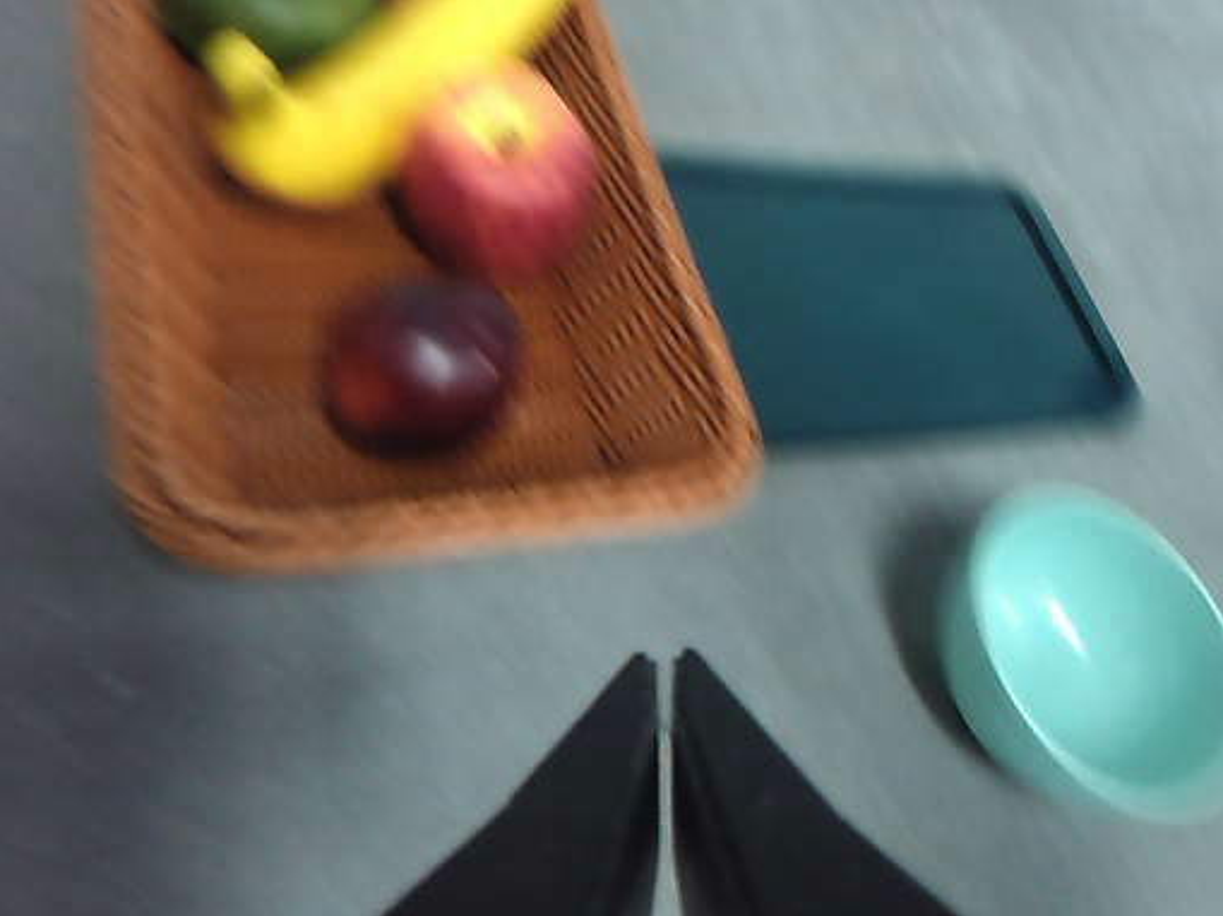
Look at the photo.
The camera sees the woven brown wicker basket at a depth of 0.405 m.
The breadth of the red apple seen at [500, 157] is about 0.070 m.
